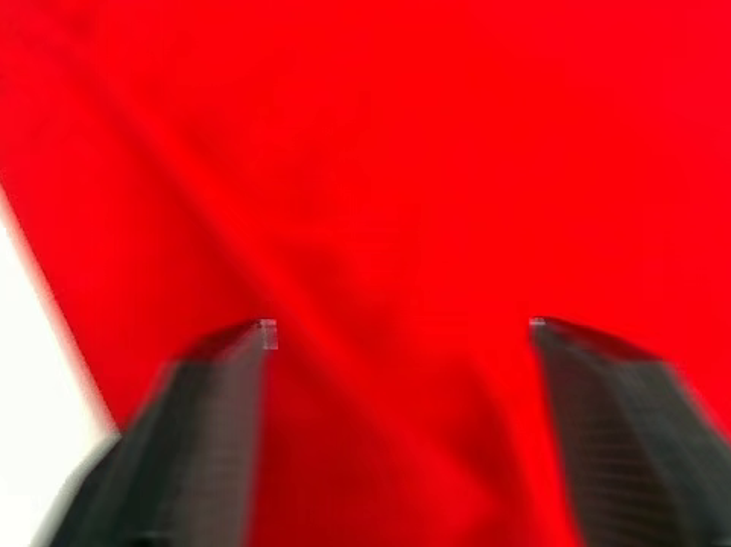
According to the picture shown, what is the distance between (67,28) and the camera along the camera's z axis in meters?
0.18

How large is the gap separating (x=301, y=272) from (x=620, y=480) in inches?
3.06

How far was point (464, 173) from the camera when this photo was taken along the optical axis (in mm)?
148

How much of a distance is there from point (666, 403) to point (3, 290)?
0.495 feet

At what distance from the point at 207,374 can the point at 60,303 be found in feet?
0.30

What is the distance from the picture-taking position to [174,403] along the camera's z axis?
0.07 meters

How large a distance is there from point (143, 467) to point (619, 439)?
53mm

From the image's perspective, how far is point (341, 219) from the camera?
0.14 m

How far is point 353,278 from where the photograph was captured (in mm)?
125

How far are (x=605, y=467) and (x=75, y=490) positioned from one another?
60 mm

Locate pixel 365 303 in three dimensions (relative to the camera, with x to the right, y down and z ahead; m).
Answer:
(0.000, 0.006, 0.120)

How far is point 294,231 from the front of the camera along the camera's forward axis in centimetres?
14.0

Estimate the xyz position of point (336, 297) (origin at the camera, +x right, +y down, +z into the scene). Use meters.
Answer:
(-0.006, 0.005, 0.123)

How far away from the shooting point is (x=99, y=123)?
0.17 m

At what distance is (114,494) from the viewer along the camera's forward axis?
6.1cm

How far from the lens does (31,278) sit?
0.492 feet

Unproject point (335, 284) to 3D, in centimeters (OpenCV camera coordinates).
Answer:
(-0.6, 0.2, 12.5)
